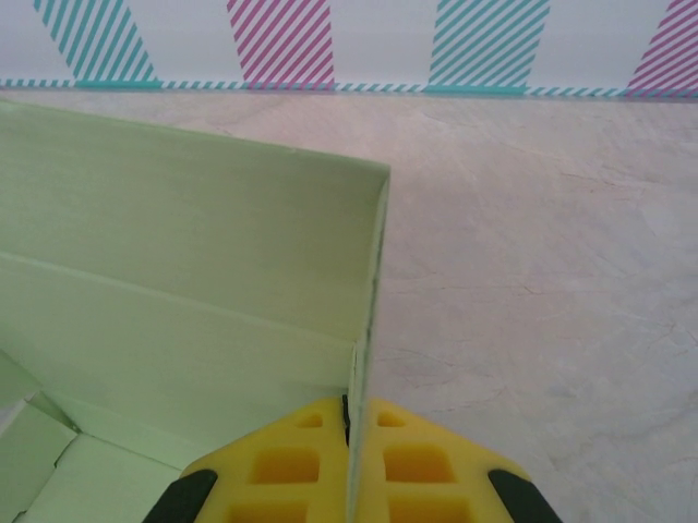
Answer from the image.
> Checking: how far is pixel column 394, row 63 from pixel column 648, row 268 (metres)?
about 0.262 m
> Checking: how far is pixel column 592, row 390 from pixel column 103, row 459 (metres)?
about 0.236 m
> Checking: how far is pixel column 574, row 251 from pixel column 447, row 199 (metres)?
about 0.086 m
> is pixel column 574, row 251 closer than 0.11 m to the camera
no
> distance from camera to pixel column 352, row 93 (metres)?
about 0.382 m
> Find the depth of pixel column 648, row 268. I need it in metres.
about 0.254 m
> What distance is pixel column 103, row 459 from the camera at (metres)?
about 0.192 m
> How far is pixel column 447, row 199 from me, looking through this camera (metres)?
about 0.294 m
